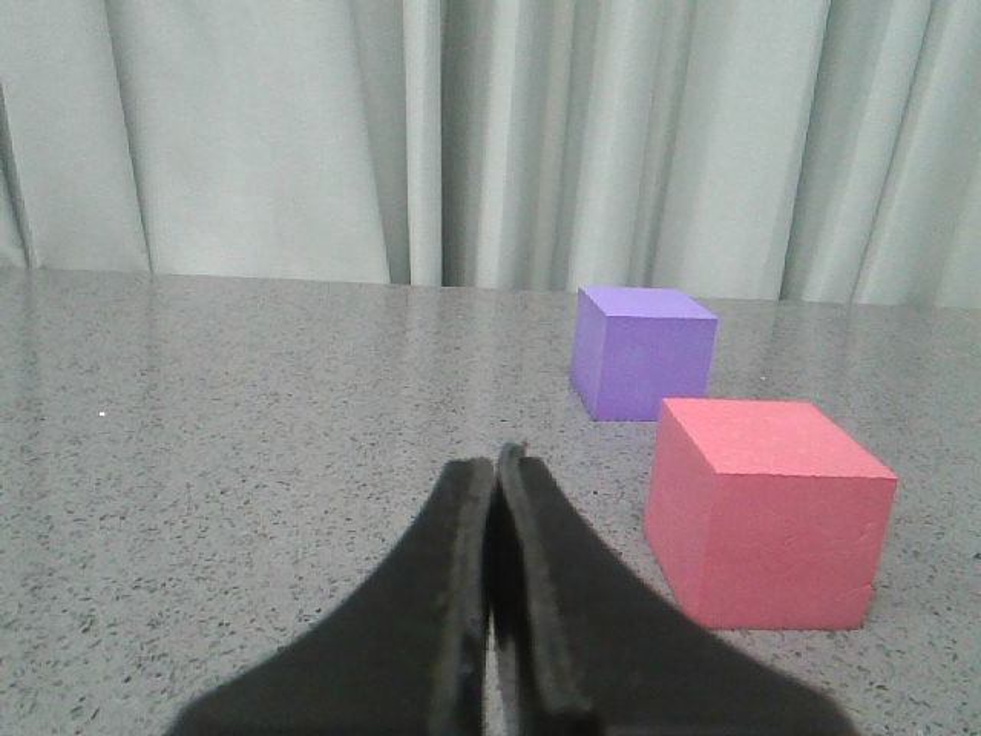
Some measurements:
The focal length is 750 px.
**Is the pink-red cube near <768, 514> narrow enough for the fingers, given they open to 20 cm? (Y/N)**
Y

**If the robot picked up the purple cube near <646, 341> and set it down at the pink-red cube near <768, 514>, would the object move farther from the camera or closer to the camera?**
closer

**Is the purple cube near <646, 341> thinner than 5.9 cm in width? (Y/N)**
N

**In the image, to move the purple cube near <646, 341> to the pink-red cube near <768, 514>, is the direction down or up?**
down

